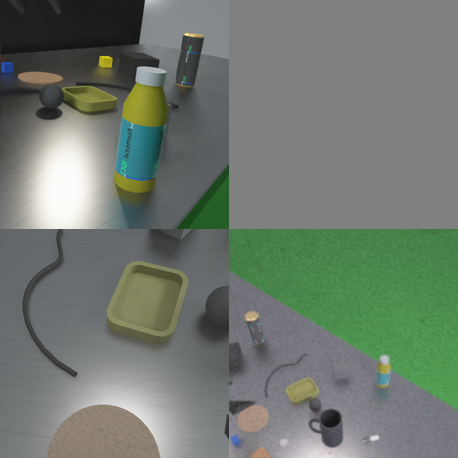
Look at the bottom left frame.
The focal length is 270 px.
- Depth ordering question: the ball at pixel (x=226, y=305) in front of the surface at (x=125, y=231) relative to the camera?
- Yep
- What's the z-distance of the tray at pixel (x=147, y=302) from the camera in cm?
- 33.1 cm
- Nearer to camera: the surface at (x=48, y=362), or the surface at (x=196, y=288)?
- The surface at (x=48, y=362)
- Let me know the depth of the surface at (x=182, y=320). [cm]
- 32.3 cm
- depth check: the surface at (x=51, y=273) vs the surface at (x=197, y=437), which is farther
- The surface at (x=51, y=273)
